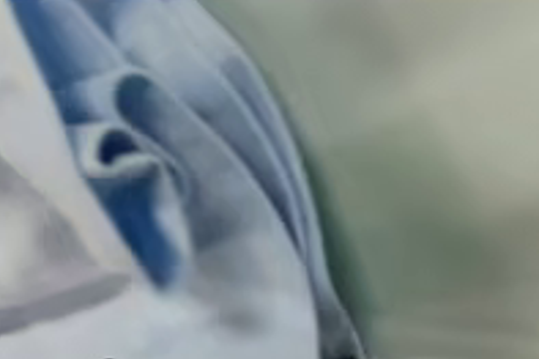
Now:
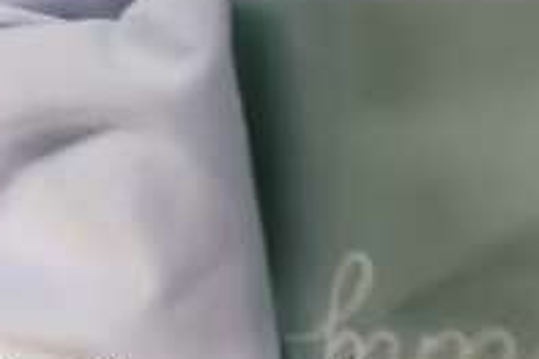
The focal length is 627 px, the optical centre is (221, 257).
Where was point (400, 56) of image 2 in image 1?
out of view
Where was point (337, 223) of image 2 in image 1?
out of view
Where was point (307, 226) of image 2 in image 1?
out of view
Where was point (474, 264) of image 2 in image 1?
out of view
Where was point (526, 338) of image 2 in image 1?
out of view
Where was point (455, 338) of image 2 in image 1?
out of view
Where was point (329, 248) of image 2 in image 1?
out of view
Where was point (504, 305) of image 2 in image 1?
out of view
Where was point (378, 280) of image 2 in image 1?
out of view
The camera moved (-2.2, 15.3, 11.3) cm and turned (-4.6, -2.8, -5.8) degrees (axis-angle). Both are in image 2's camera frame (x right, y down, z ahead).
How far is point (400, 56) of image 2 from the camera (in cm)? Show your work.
Match in image 1: out of view, so can't triangulate
Depth by eye ≈ 12.7 cm
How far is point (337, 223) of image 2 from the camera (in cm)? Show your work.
Match in image 1: out of view, so can't triangulate
Depth by eye ≈ 15.5 cm
